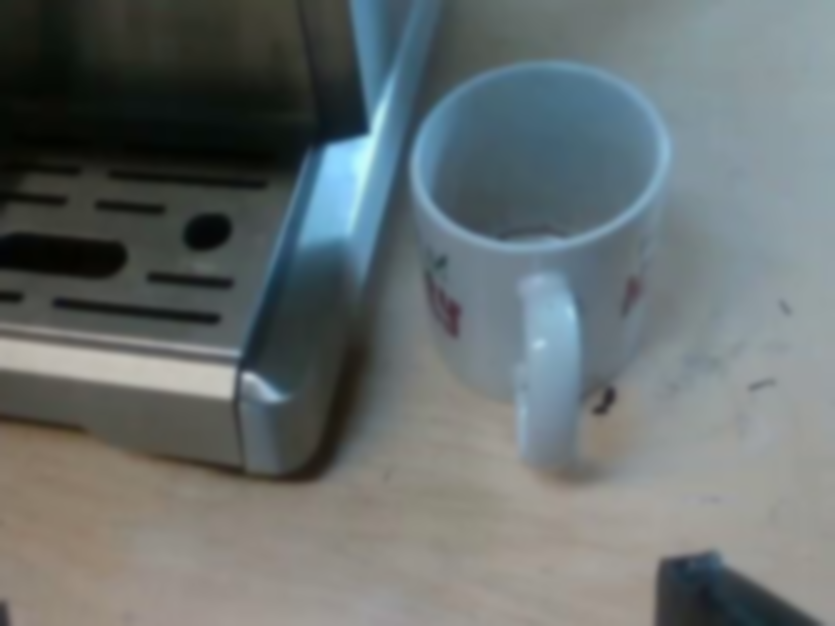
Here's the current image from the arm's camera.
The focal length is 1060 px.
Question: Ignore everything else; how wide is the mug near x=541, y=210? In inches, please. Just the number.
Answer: 3

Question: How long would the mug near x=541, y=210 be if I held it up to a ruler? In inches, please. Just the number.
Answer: 5

